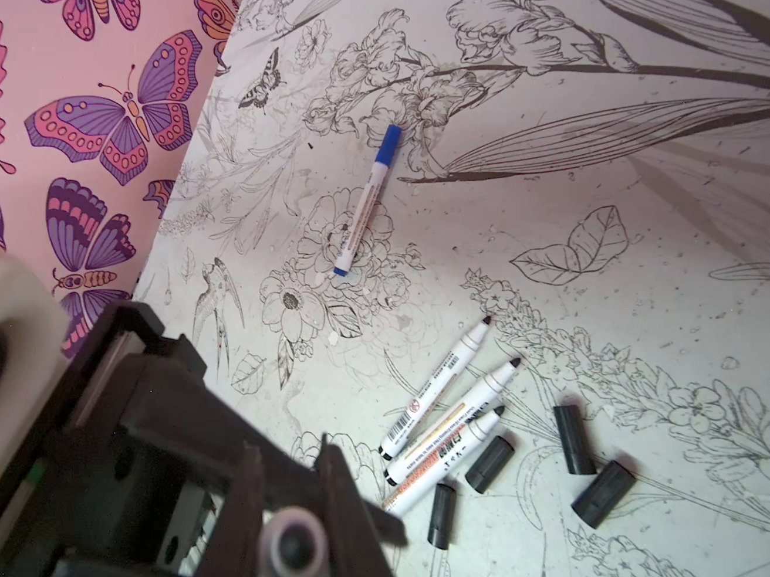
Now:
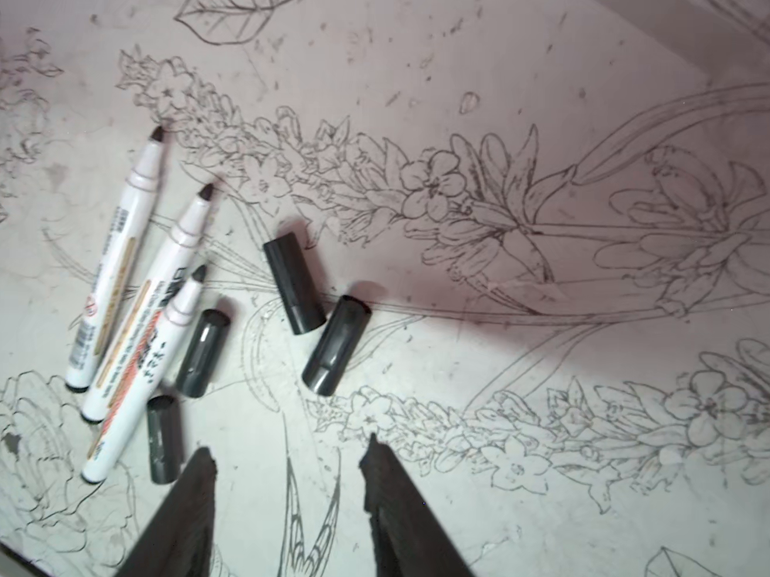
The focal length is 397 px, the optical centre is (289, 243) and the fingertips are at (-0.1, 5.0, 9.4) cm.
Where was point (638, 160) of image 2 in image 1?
out of view
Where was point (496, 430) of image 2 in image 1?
out of view
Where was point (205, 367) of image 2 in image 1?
[489, 475]
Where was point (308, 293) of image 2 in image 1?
[583, 450]
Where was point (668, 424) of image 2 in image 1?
out of view
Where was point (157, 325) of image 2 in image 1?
[461, 433]
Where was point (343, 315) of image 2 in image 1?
[613, 474]
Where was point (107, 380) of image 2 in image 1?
[413, 457]
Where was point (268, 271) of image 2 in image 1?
[552, 425]
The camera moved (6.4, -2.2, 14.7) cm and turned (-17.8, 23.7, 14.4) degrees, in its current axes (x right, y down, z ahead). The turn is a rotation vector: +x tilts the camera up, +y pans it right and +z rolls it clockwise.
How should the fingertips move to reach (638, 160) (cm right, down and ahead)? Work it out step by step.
Match in image 1: out of view, so can't triangulate
Depth by eye ≈ 11.4 cm
Right of the camera ≈ 10.1 cm
Down from the camera ≈ -2.2 cm
From the fingertips = (right, down, depth) - fingertips = (10.1, -2.2, 11.4) - (-0.1, 5.0, 9.4) = (10.2, -7.2, 2.0) cm
Between the fingers? no
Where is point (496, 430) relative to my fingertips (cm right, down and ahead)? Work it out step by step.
Match in image 1: out of view, so can't triangulate
Depth by eye ≈ 13.9 cm
Right of the camera ≈ 7.3 cm
Down from the camera ≈ 6.1 cm
From the fingertips = (right, down, depth) - fingertips = (7.3, 6.1, 13.9) - (-0.1, 5.0, 9.4) = (7.4, 1.1, 4.5) cm
Between the fingers? no
